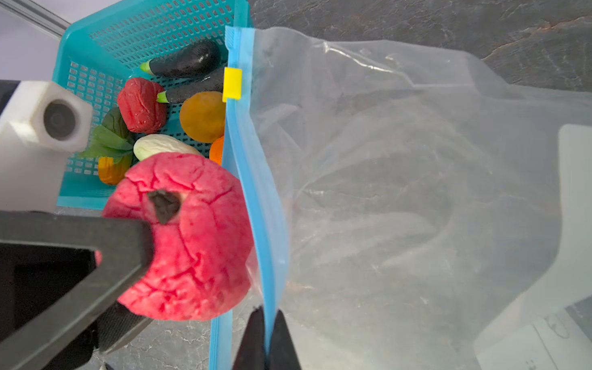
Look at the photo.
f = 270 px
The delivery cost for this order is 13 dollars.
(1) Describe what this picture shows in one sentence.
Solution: A clear plastic bag with a blue edge and a yellow slider is in front of a wrinkled pinkish-red round item, with a teal basket of fruit and vegetables behind.
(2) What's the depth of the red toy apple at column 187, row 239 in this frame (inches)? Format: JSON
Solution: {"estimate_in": 3.4}
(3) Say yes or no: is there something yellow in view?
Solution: Yes, there is something yellow in view.
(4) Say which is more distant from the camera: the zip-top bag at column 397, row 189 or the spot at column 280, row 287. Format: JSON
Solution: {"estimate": "zip-top bag at column 397, row 189"}
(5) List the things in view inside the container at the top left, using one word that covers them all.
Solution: Produce
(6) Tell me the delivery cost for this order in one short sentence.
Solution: The delivery cost is 13 dollars.
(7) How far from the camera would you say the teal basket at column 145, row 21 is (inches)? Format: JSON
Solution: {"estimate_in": 13.3}
